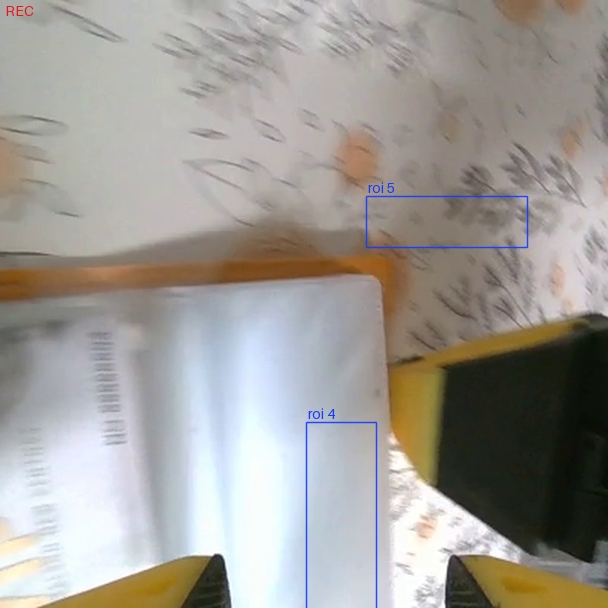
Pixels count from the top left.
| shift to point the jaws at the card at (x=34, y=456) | Left: 6 centimetres; up: 0 centimetres |
